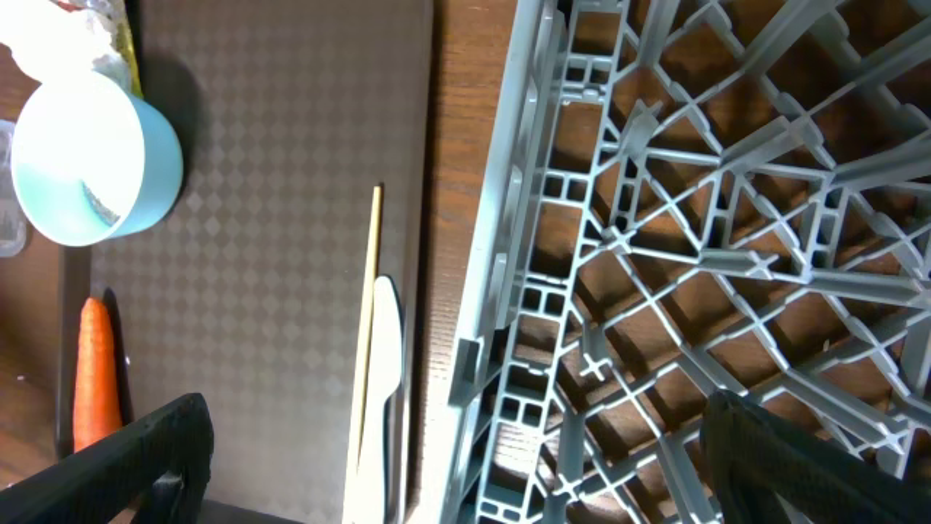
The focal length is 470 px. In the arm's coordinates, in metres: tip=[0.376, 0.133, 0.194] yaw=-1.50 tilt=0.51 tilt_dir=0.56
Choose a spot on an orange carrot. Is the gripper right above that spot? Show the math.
Orange carrot: at (95, 421)
Where the gripper would land: (544, 321)
Offset right in the picture ≈ -0.333 m
Offset up in the picture ≈ -0.086 m
Picture right, in the arm's axes = (cos(yaw), sin(yaw)) = (cos(-1.50), sin(-1.50)) = (0.071, -0.997)
Picture up, in the arm's axes = (-sin(yaw), cos(yaw)) = (0.997, 0.071)
Move = offset right × picture right + offset up × picture up = -0.333 × (0.071, -0.997) + (-0.086) × (0.997, 0.071) = (-0.109, 0.326) m
New position = tip + move = (0.376, 0.133) + (-0.109, 0.326) = (0.267, 0.459) m
Length of the move = √((-0.109)² + 0.326²) = 0.344 m
Lined up (within 0.02 m)? 0.344 ≥ 0.02, so no
